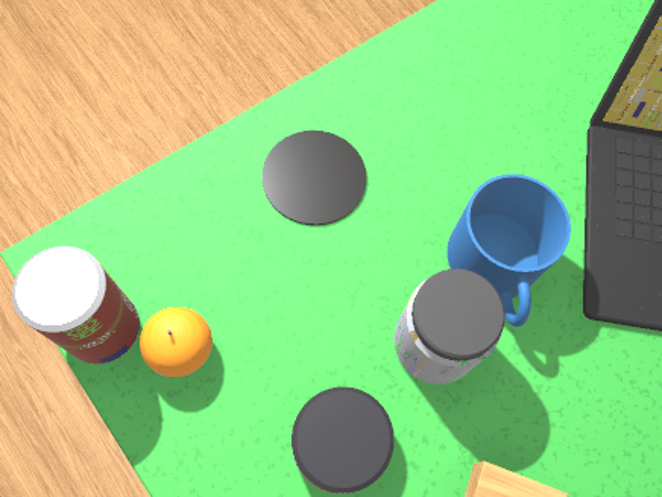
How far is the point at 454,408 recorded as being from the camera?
0.60m

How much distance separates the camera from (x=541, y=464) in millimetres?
587

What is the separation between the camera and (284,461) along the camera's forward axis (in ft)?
1.90

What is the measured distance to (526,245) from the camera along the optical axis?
25.87 inches

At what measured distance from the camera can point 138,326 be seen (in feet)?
2.00

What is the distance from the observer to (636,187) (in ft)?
2.22

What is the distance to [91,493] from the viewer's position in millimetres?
1197

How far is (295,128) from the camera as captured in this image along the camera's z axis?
698mm

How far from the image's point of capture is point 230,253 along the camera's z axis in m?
0.65
